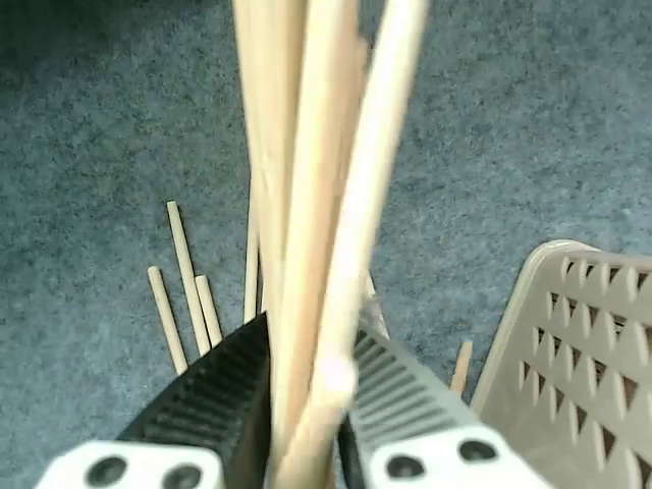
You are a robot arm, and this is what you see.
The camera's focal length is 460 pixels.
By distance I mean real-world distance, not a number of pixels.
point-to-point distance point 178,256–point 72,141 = 7.8 centimeters.
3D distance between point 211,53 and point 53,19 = 8.1 centimeters.
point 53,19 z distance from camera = 22.7 centimeters.
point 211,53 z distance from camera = 22.4 centimeters.
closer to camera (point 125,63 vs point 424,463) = Point 424,463.
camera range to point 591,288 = 16.7 centimeters.
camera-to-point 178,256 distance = 22.9 centimeters.
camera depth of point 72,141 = 23.0 centimeters.
